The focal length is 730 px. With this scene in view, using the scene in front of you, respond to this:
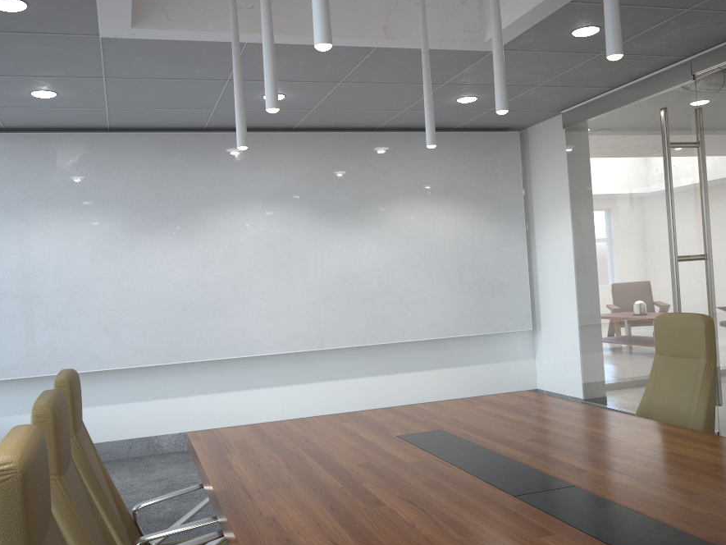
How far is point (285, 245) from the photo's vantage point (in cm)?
813

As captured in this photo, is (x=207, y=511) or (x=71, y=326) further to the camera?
(x=71, y=326)

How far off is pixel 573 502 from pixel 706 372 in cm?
204

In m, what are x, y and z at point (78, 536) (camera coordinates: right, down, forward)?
(-0.92, 0.86, 2.34)

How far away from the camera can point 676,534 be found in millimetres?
2214

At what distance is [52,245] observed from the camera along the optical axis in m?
7.37

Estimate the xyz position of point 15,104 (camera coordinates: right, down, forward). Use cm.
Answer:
(-311, -150, 648)

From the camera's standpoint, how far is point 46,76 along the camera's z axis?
226 inches

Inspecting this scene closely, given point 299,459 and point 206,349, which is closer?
point 299,459

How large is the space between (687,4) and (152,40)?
375cm

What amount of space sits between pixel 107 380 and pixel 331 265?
2732mm

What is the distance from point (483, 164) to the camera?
8.94 meters

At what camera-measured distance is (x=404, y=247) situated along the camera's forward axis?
8.57m

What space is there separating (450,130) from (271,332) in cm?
333

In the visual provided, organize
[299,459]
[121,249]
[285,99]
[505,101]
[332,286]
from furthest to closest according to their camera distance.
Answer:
[332,286]
[121,249]
[285,99]
[505,101]
[299,459]

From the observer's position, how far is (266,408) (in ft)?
26.9

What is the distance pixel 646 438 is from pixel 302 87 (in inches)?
173

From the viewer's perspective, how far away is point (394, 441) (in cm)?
372

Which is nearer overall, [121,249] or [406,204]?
[121,249]

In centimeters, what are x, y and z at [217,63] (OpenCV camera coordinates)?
(-114, -164, 572)

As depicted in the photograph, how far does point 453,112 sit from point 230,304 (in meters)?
3.22

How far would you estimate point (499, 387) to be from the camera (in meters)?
9.14

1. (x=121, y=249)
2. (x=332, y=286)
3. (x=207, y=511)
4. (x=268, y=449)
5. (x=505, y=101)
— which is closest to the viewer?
(x=268, y=449)
